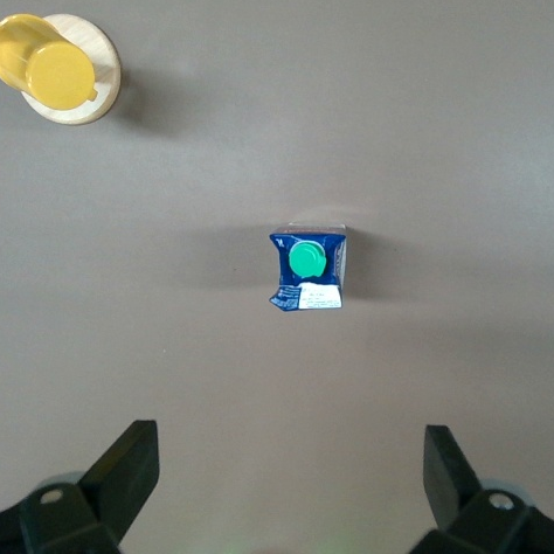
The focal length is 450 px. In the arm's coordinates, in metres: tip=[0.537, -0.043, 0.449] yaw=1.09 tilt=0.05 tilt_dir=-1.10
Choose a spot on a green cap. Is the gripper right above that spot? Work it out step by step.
Green cap: pixel (307, 258)
Going straight down, the gripper lands at: (317, 311)
Gap right in the picture ≈ -0.008 m
Gap up in the picture ≈ 0.048 m
Picture right, in the arm's axes = (cos(yaw), sin(yaw)) = (cos(1.09), sin(1.09)) = (0.462, 0.887)
Picture up, in the arm's axes = (-sin(yaw), cos(yaw)) = (-0.887, 0.462)
Move = gap right × picture right + gap up × picture up = -0.008 × (0.462, 0.887) + 0.048 × (-0.887, 0.462) = (-0.046, 0.015) m
Goal = tip + move = (0.537, -0.043) + (-0.046, 0.015) = (0.491, -0.028) m
Length of the move = √((-0.046)² + 0.015²) = 0.048 m
Lined up (within 0.02 m)? 0.048 ≥ 0.02, so no
